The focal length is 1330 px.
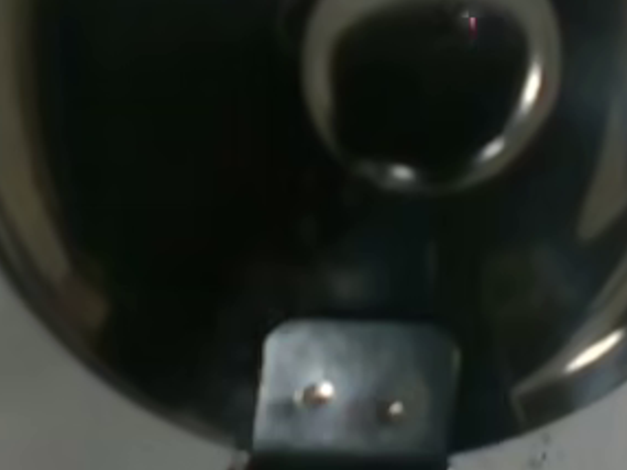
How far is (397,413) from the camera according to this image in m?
0.115

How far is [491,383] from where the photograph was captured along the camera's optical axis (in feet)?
0.405

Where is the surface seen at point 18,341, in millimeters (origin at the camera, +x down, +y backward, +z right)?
(17, -210, -47)

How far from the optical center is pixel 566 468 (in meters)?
0.222

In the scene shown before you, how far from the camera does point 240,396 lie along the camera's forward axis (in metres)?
0.120

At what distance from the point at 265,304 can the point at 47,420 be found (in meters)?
0.104

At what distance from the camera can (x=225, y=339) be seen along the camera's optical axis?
12.0cm

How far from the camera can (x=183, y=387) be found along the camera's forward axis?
0.121 meters

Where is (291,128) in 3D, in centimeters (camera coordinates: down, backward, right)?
(-0.9, -11.8, -0.2)

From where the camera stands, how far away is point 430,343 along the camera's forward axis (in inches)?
4.56

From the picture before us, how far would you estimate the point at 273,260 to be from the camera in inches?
4.70

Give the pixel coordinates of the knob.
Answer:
[432,91]
